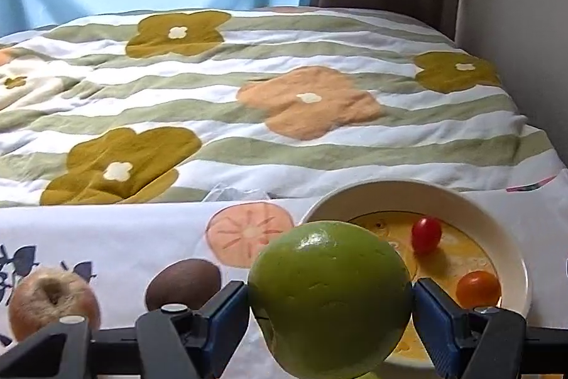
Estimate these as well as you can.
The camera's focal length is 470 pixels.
Does a rightward nudge carry the small red tomato at <425, 237> toward the centre or away from the centre of the image?
Answer:
away from the centre
If this were one lens of a stereo pair, which would show the larger disparity between left and right images: the green apple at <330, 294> or the small red tomato at <425, 237>?
Answer:
the green apple
If you widened the canvas to add room next to the small red tomato at <425, 237> on the side away from the green apple, which edge would you extend, left or right?
Answer:
right
Moving straight at a fixed speed, which of the small red tomato at <425, 237> or the green apple would take the camera more seconds to touch?
Answer:
the small red tomato
